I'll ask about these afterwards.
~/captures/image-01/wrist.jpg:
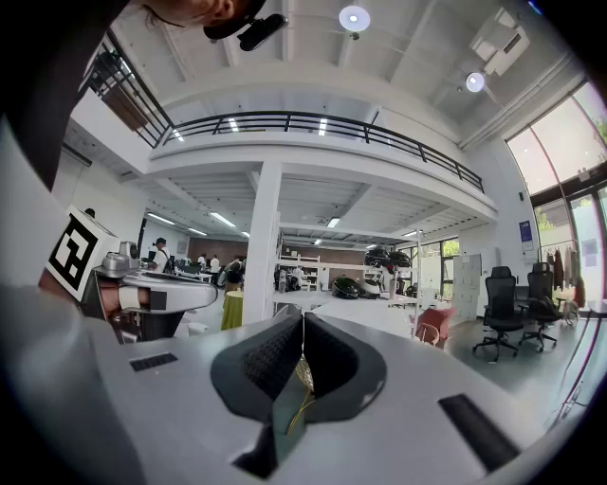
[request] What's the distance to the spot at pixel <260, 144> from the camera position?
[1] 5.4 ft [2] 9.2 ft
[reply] 1
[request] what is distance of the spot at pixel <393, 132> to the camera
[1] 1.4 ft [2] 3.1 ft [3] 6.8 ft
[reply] 3
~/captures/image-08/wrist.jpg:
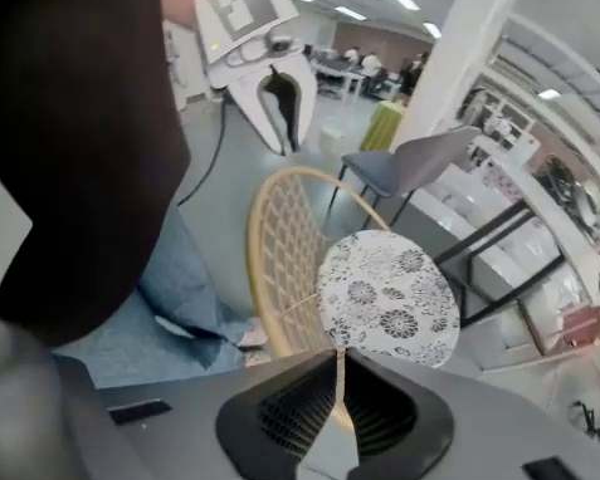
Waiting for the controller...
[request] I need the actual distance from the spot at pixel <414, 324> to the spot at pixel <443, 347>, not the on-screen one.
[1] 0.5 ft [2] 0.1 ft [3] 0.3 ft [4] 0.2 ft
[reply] 3
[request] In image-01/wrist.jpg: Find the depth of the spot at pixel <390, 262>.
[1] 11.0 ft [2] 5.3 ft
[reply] 2
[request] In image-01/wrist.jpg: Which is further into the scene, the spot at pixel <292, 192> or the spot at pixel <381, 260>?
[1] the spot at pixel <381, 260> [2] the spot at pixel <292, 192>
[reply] 2
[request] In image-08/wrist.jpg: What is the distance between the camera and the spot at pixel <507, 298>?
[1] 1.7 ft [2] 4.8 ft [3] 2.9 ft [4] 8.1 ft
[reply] 1
